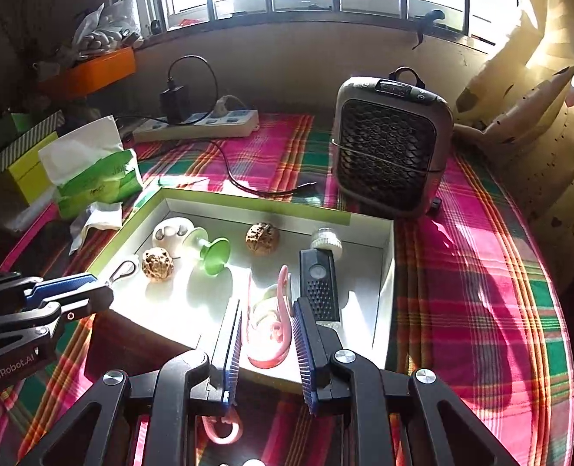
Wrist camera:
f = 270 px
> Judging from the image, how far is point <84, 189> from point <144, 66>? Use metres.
0.447
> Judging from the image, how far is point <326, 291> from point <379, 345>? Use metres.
0.053
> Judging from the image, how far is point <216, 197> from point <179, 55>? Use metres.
0.491
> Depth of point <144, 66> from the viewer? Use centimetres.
51.6
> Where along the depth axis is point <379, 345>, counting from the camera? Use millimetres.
156
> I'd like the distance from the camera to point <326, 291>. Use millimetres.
182
